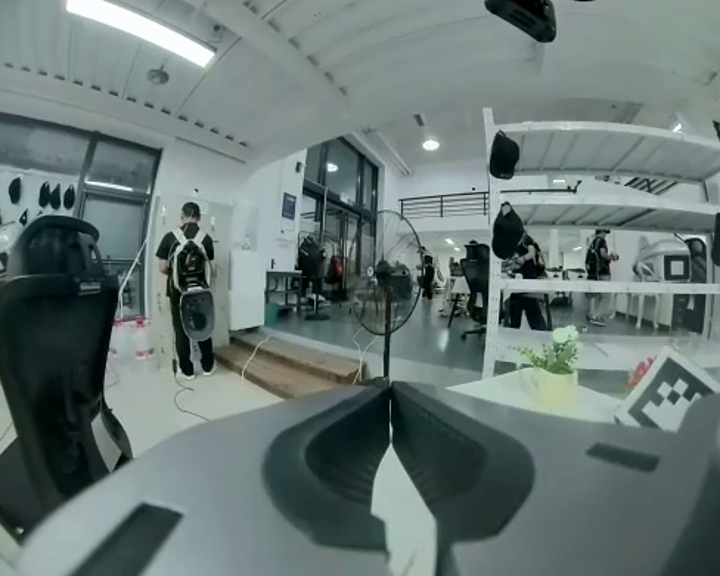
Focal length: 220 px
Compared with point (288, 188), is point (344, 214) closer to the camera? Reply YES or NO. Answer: NO
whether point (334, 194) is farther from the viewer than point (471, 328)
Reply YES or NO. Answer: YES
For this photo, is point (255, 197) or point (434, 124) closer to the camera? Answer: point (255, 197)
